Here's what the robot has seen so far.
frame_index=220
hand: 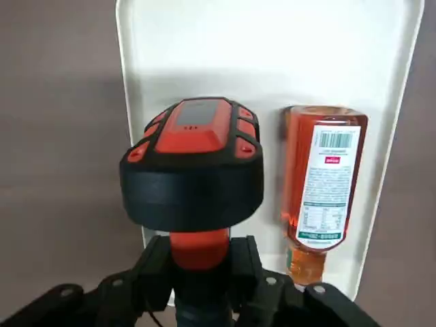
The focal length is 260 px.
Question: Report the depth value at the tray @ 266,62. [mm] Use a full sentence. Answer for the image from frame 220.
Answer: In camera coordinates, the tray @ 266,62 has a depth of 249 mm.

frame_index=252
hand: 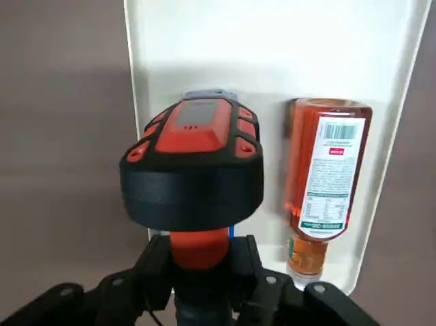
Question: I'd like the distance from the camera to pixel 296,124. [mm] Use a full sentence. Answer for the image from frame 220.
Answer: The camera depth at pixel 296,124 is 228 mm.

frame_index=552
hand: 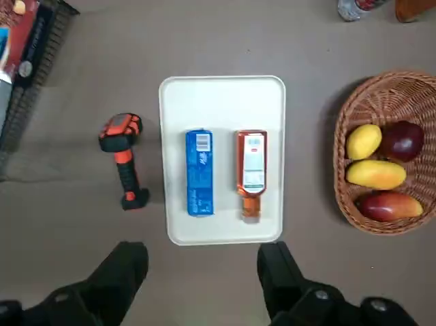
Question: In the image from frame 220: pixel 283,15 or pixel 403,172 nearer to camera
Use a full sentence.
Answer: Of the two, pixel 283,15 and pixel 403,172, the one nearest the camera is pixel 283,15.

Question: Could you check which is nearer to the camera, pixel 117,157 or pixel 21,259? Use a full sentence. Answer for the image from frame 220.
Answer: From the camera's viewpoint, the closer of pixel 117,157 and pixel 21,259 is pixel 117,157.

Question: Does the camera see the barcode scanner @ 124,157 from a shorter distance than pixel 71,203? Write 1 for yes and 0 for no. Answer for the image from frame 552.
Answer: 1

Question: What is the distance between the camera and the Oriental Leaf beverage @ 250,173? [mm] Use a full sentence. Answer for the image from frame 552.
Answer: By my estimate, the Oriental Leaf beverage @ 250,173 is 531 mm from the camera.

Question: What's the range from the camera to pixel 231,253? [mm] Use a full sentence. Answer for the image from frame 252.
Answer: The camera sees pixel 231,253 at a depth of 123 mm.

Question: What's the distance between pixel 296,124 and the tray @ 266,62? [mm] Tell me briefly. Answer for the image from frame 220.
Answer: Straight-line distance, pixel 296,124 to the tray @ 266,62: 70 mm.

